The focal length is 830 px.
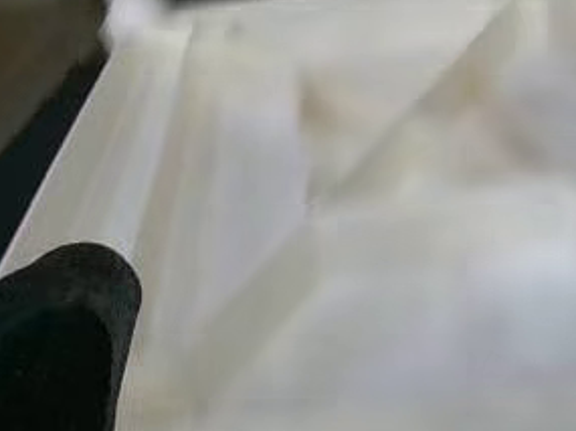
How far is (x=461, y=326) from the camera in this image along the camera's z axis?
0.913ft

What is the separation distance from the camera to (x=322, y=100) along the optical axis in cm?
42.4

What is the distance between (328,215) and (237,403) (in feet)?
0.31

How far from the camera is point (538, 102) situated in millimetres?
387

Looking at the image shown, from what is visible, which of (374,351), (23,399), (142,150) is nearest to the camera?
(23,399)

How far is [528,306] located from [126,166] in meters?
0.19

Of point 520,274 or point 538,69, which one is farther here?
point 538,69

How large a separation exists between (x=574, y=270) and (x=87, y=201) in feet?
0.63

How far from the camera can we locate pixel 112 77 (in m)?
0.48

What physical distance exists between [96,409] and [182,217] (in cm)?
25.4

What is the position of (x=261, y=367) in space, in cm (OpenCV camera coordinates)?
(-0.8, 4.7, 26.5)

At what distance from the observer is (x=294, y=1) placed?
1.809ft

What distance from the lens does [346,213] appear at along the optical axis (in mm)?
319

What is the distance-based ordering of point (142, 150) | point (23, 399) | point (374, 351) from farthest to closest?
point (142, 150) → point (374, 351) → point (23, 399)

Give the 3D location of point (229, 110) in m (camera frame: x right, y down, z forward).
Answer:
(-0.030, -0.054, 0.433)

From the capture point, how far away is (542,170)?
0.33 meters

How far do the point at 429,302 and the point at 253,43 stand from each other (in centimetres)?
26.6

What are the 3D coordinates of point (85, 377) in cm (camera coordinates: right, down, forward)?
(-2.0, 1.6, 8.4)

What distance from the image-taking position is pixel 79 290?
8.6 centimetres

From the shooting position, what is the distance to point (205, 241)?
12.95 inches

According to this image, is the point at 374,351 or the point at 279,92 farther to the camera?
the point at 279,92

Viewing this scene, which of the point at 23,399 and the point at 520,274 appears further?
the point at 520,274

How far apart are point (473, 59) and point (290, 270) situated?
202 mm
